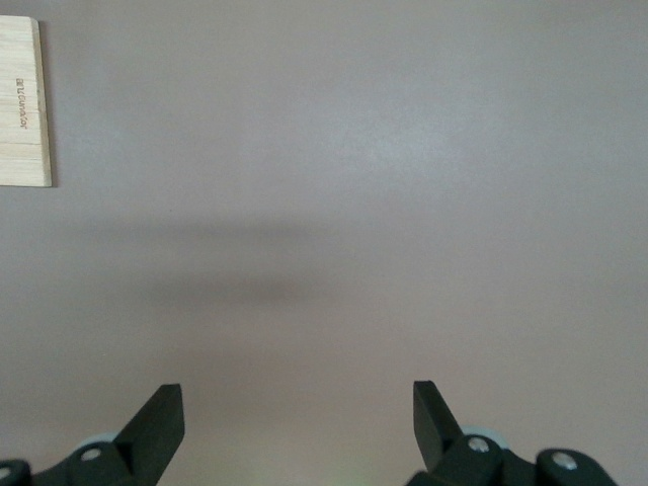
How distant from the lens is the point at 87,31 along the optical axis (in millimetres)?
569

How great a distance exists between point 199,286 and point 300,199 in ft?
0.704

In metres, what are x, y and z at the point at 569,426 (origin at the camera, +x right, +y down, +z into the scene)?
(0.418, 0.313, 0.667)

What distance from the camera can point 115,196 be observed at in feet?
2.001

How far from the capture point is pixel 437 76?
0.573 metres

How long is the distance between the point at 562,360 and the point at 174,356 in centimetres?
64.8

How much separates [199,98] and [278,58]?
0.434 ft

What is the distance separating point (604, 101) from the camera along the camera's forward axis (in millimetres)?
576

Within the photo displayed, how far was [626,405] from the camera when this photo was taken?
0.659 m

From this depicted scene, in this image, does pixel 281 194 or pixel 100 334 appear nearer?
pixel 281 194

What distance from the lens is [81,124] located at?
59.1cm

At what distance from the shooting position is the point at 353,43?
1.860 feet

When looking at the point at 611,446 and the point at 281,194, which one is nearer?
the point at 281,194

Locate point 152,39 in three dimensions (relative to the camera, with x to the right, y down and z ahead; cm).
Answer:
(-25.6, -30.1, 57.0)

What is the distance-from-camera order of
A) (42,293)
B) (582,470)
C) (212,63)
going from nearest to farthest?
(582,470) < (212,63) < (42,293)

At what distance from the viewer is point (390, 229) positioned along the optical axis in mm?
614

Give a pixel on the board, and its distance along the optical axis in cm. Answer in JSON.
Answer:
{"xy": [26, 102], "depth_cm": 57.0}

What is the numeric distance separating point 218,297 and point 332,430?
0.996 feet
